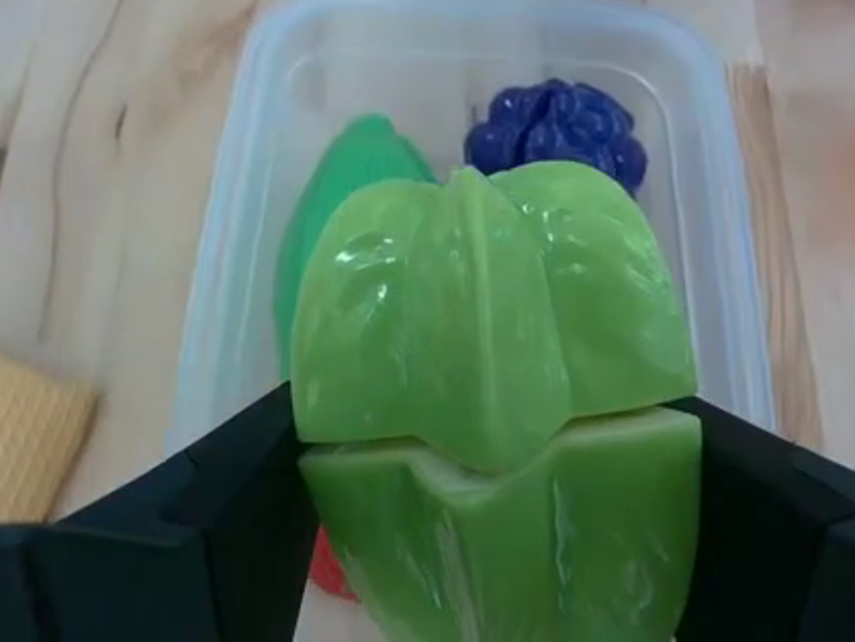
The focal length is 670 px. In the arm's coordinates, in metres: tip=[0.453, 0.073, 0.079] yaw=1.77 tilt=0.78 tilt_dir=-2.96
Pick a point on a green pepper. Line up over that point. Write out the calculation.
Green pepper: pixel (493, 381)
Where the gripper would land: (462, 396)
Gap right in the picture ≈ 0.000 m
Gap up in the picture ≈ -0.007 m, after correcting for the viewing angle (in raw pixels, the point is above the landing spot)
Picture right, in the arm's axes = (cos(yaw), sin(yaw)) = (cos(1.77), sin(1.77)) = (-0.198, 0.980)
Picture up, in the arm's axes = (-sin(yaw), cos(yaw)) = (-0.980, -0.198)
Move = gap right · picture right + gap up · picture up = 0.000 · (-0.198, 0.980) + (-0.007) · (-0.980, -0.198) = (0.007, 0.001) m
Goal = tip + move = (0.453, 0.073) + (0.007, 0.001) = (0.460, 0.074) m
Distance to move = √(0.007² + 0.001²) = 0.007 m
Already lined up (within 0.02 m)? 0.007 < 0.02, so yes
